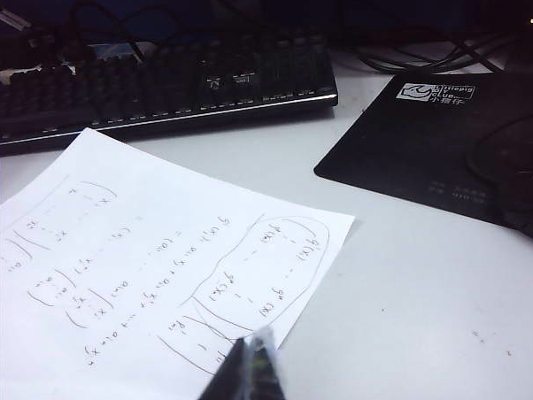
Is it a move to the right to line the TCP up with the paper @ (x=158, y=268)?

no

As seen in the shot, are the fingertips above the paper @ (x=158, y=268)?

no

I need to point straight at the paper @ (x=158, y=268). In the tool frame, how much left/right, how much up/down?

left: 8.3 centimeters, then down: 11.3 centimeters

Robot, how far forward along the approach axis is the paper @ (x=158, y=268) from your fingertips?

14.5 centimeters

